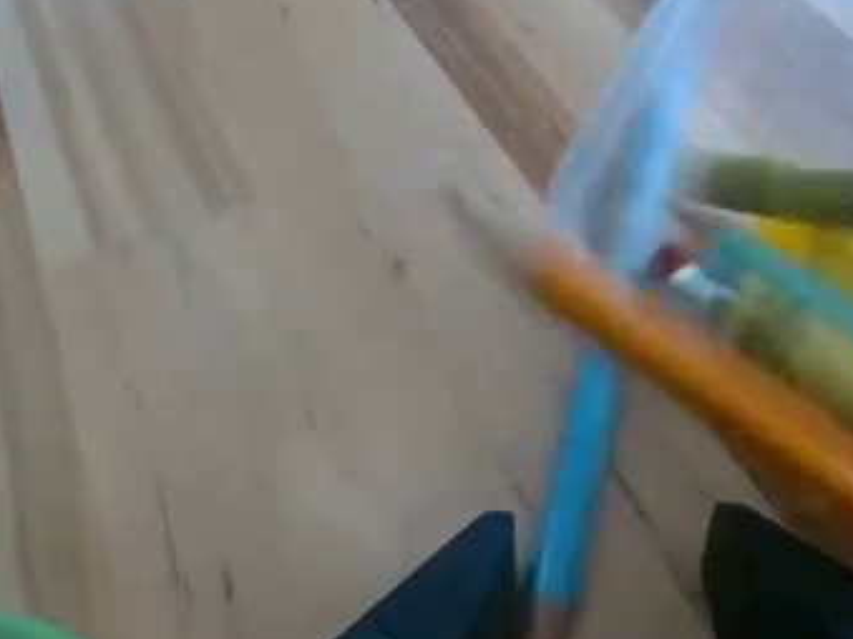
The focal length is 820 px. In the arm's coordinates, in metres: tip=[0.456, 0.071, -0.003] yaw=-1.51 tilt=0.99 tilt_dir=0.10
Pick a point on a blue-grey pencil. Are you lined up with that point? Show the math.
Blue-grey pencil: at (579, 474)
Where the gripper would land, going straight down: (614, 549)
Gap right in the image ≈ -0.004 m
Gap up in the image ≈ 0.010 m
Image right, in the arm's axes = (cos(yaw), sin(yaw)) = (cos(-1.51), sin(-1.51)) = (0.061, -0.998)
Image up, in the arm's axes = (-sin(yaw), cos(yaw)) = (0.998, 0.061)
Move = gap right * image right + gap up * image up = -0.004 * (0.061, -0.998) + 0.010 * (0.998, 0.061) = (0.010, 0.005) m
Goal = tip + move = (0.456, 0.071) + (0.010, 0.005) = (0.466, 0.076) m
Length of the move = sqrt(0.010^2 + 0.005^2) = 0.011 m
Lined up (within 0.02 m)? 0.011 < 0.02, so yes
